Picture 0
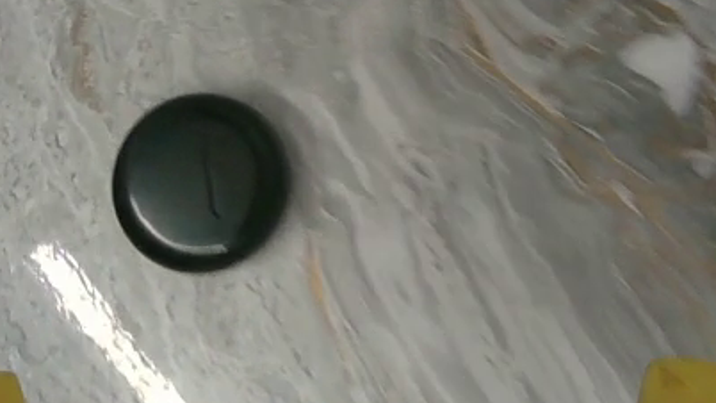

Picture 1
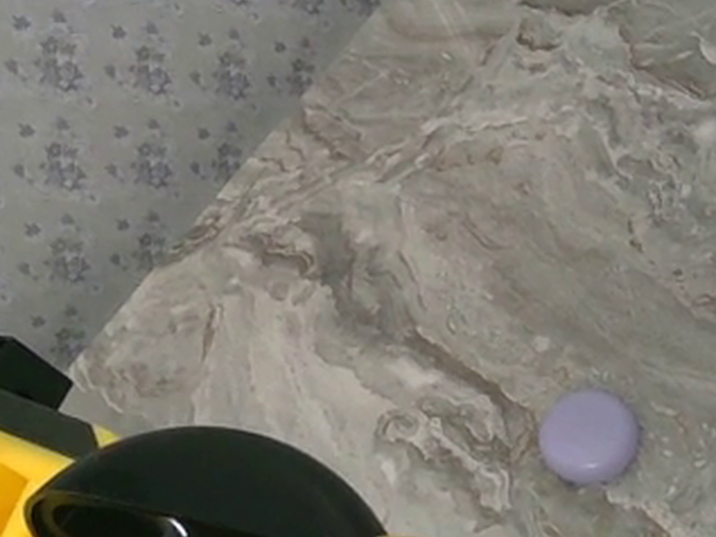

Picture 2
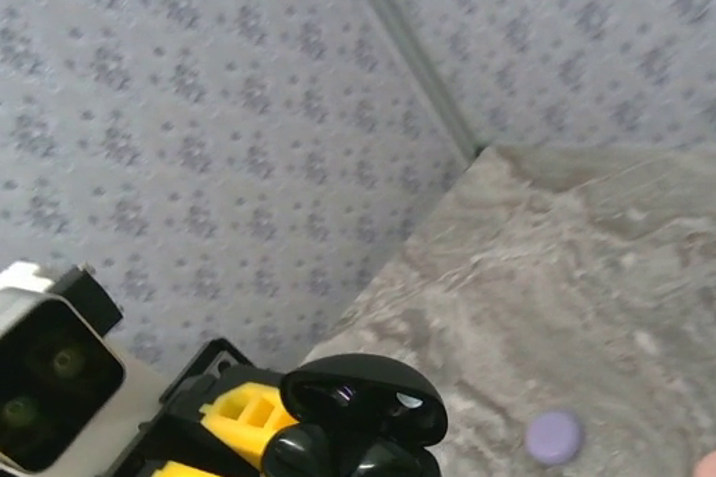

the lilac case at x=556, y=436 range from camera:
47.0 cm.
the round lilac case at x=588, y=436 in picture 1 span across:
5.1 cm.
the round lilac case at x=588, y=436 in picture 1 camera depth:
44.6 cm.
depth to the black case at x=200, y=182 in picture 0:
18.4 cm.
